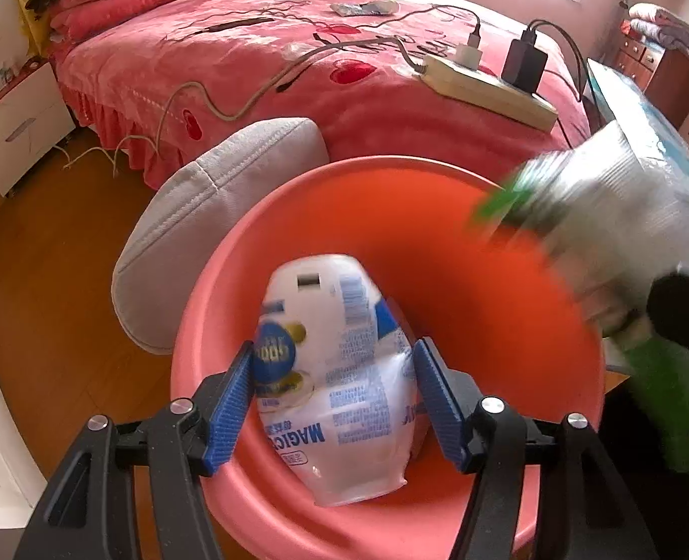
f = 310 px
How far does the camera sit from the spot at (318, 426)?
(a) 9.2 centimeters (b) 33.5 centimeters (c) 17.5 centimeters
(a)
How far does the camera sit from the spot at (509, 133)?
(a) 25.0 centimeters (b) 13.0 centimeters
(a)
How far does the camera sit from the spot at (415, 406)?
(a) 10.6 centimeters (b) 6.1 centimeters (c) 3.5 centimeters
(a)
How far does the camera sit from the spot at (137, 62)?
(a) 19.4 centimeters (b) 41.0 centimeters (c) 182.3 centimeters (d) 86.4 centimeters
(b)
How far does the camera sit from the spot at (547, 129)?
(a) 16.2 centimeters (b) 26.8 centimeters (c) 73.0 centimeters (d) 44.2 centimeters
(b)
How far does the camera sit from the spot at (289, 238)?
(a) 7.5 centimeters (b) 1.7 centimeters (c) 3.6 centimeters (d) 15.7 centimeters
(d)
